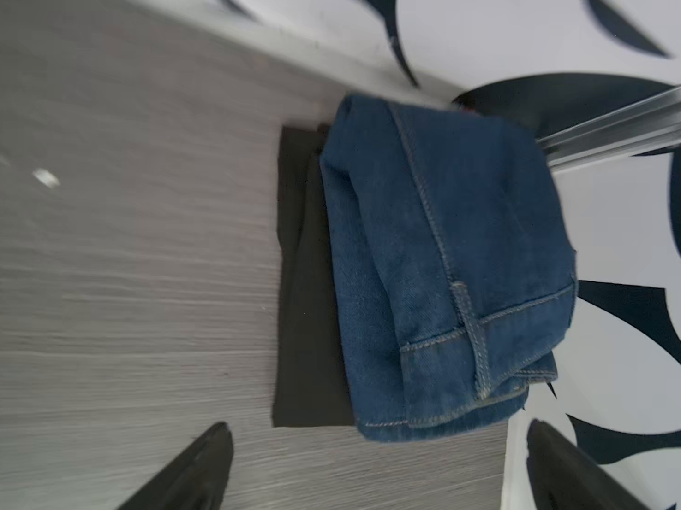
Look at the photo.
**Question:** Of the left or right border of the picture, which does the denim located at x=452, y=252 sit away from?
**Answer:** left

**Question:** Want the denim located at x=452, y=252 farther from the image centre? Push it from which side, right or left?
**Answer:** left

